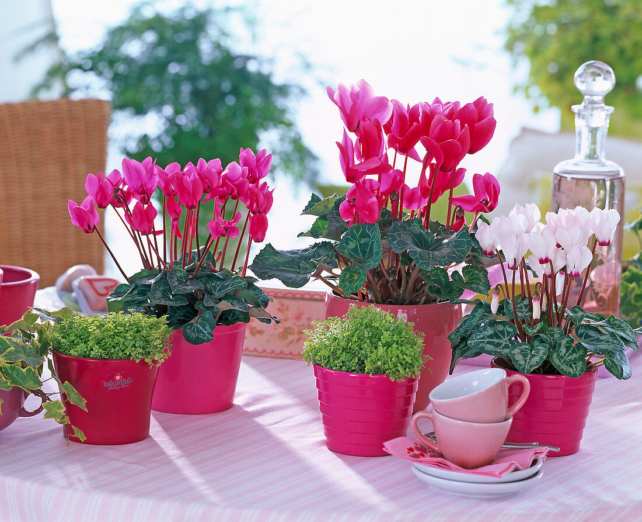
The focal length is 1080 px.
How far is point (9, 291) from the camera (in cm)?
133.7
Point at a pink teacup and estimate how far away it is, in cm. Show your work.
Location: (479, 396)
Endpoints: (430, 401), (529, 391)
Size in pixels = √((529 − 430)² + (401 − 391)²) = 100 px
Physical size ≈ 9.7 cm
Depth = focal length × physical size ÷ size in pixels = 1080 × 9.7 ÷ 100 = 104.8 cm
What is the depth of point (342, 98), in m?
1.17
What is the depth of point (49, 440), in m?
1.15
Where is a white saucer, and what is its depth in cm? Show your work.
Location: (477, 486)
Endpoints: (415, 476), (534, 484)
Size in pixels = √((534 − 415)² + (484 − 476)²) = 119 px
Physical size ≈ 11.4 cm
Depth = focal length × physical size ÷ size in pixels = 1080 × 11.4 ÷ 119 = 103.5 cm
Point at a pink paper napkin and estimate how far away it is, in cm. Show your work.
Location: (440, 462)
Endpoints: (383, 446), (545, 457)
Size in pixels = √((545 − 383)² + (457 − 446)²) = 162 px
Physical size ≈ 16.0 cm
Depth = focal length × physical size ÷ size in pixels = 1080 × 16.0 ÷ 162 = 106.7 cm
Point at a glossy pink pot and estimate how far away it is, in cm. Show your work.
Location: (424, 324)
Endpoints: (328, 293), (449, 359)
Size in pixels = √((449 − 328)² + (359 − 293)²) = 138 px
Physical size ≈ 16.1 cm
Depth = focal length × physical size ÷ size in pixels = 1080 × 16.1 ÷ 138 = 126.0 cm
